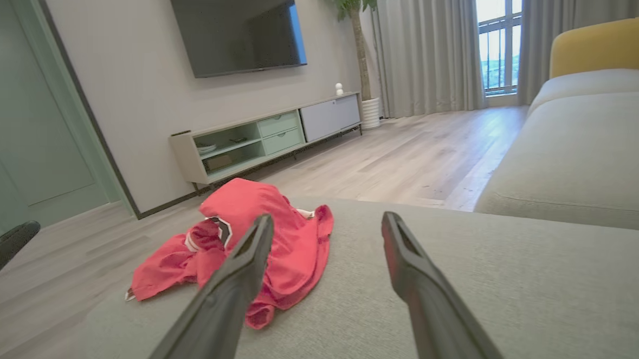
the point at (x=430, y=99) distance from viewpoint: 3.56 meters
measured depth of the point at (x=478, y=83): 3.13 meters
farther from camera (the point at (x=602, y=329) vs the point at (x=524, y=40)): the point at (x=524, y=40)
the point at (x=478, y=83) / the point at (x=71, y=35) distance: 3.68 meters
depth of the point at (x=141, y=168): 1.92 meters
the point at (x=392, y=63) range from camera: 3.71 meters
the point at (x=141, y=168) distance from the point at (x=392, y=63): 3.25 meters
